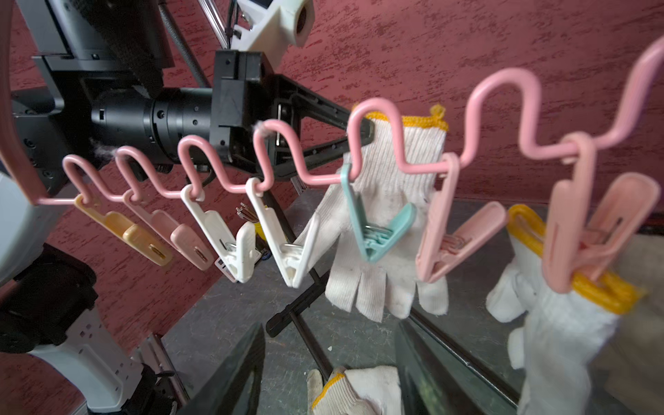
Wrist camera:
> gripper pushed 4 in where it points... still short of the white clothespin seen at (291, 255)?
nope
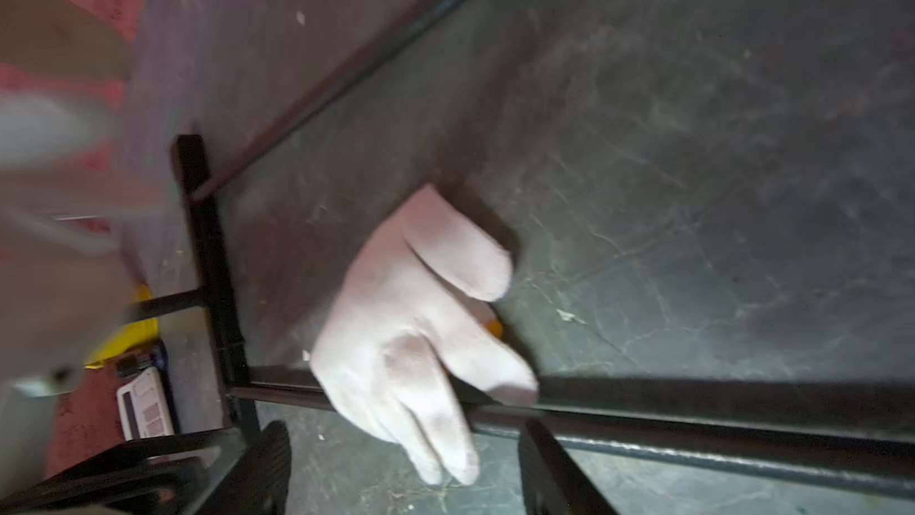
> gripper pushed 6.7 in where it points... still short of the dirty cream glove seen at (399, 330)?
nope
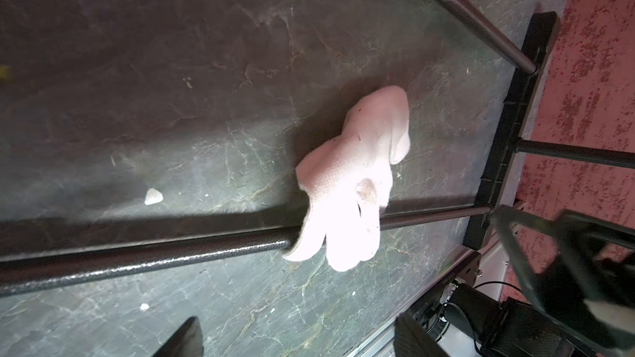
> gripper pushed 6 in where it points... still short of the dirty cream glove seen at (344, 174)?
nope
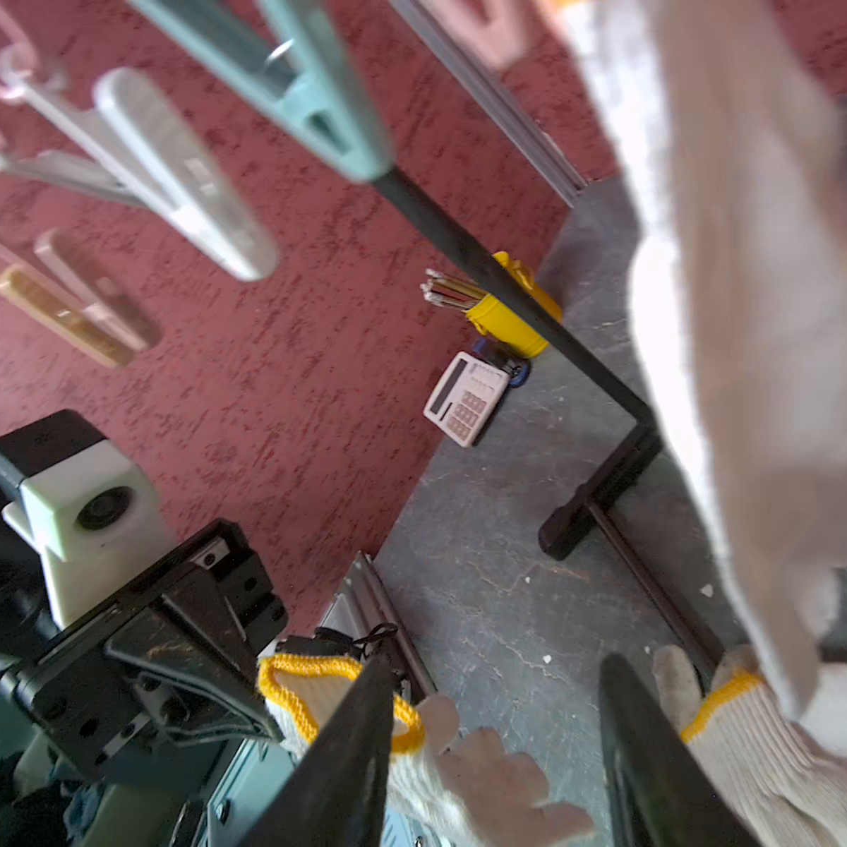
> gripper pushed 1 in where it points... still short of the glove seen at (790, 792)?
yep
